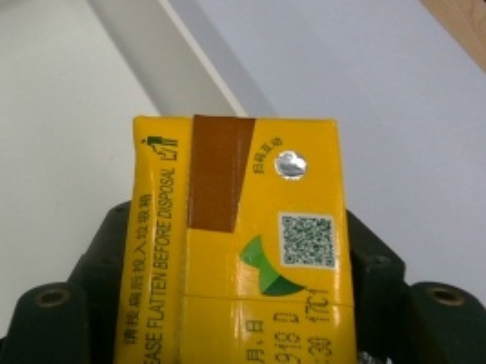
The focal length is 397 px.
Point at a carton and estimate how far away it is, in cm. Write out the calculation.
Pixel: (237, 273)
Edges: (123, 275), (350, 275)
Size in the image = 350 - 123 = 227 px
Real size: about 4.4 cm
Depth = focal length * real size / size in the image = 397 * 4.4 / 227 = 7.7 cm
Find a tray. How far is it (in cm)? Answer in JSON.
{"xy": [119, 35], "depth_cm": 30.4}
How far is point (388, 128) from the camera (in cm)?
29.4
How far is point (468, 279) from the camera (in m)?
0.266
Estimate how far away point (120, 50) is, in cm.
30.3
